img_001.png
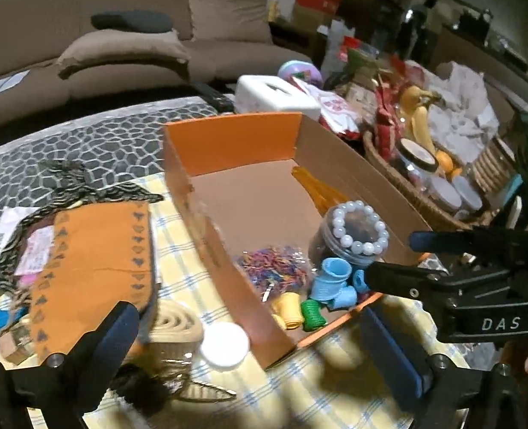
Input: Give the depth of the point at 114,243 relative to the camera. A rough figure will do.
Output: From the look of it, the point at 114,243 is 256 millimeters from the camera.
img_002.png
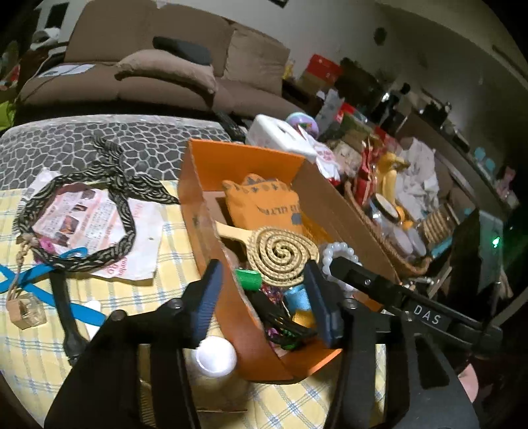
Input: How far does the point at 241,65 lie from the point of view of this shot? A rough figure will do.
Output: The distance from the camera to the point at 241,65 is 1250 millimeters.
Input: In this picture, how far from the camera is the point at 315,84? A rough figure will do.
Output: Along the camera's viewing axis, the point at 315,84 is 1775 millimeters out.
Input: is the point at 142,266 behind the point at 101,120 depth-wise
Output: no
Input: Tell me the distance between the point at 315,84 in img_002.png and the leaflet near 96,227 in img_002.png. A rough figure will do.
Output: Between the point at 315,84 in img_002.png and the leaflet near 96,227 in img_002.png, the distance is 2220 millimeters.
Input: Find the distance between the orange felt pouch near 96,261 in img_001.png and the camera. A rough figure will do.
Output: From the look of it, the orange felt pouch near 96,261 in img_001.png is 232 millimeters from the camera.
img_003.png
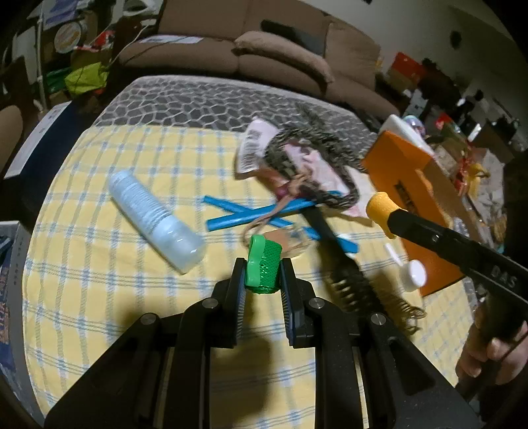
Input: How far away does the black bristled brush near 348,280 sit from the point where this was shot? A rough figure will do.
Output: The black bristled brush near 348,280 has a depth from the camera of 187 millimeters.
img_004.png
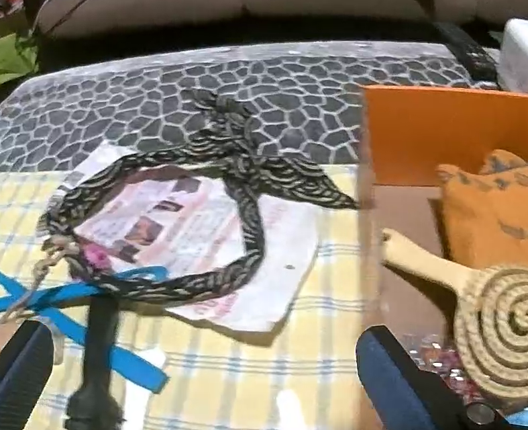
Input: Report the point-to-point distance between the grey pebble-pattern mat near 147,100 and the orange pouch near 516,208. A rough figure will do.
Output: The distance separating the grey pebble-pattern mat near 147,100 and the orange pouch near 516,208 is roughly 425 millimeters.
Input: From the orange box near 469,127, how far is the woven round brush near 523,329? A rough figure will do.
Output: The orange box near 469,127 and the woven round brush near 523,329 sit about 168 millimeters from each other.
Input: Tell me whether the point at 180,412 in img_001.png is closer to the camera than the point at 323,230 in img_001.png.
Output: yes
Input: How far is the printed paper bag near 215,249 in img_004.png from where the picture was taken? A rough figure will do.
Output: From where the picture was taken, the printed paper bag near 215,249 in img_004.png is about 315 millimeters away.
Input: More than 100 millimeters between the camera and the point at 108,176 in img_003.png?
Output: yes
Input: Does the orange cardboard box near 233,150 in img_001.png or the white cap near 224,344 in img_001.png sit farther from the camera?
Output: Between the white cap near 224,344 in img_001.png and the orange cardboard box near 233,150 in img_001.png, the one that lies farther from the camera is the orange cardboard box.
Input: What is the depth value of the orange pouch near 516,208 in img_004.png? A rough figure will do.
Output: The orange pouch near 516,208 in img_004.png is at a depth of 266 millimeters.
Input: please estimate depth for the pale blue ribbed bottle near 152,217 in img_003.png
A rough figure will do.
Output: The pale blue ribbed bottle near 152,217 in img_003.png lies at roughly 156 millimeters from the camera.
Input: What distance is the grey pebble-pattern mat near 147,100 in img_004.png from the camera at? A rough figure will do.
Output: The distance from the camera to the grey pebble-pattern mat near 147,100 in img_004.png is 491 millimeters.
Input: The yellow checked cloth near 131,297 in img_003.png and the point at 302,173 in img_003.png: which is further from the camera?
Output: Comparing how far the yellow checked cloth near 131,297 in img_003.png and the point at 302,173 in img_003.png are from the camera, the farther is the point at 302,173 in img_003.png.
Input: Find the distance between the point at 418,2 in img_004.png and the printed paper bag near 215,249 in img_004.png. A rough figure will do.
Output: A string stretched from the point at 418,2 in img_004.png to the printed paper bag near 215,249 in img_004.png would measure 893 millimeters.
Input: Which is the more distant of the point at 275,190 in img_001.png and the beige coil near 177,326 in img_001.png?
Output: Of the two, the point at 275,190 in img_001.png and the beige coil near 177,326 in img_001.png, the farther is the point at 275,190 in img_001.png.
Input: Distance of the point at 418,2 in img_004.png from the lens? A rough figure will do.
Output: The z-distance from the camera to the point at 418,2 in img_004.png is 876 millimeters.
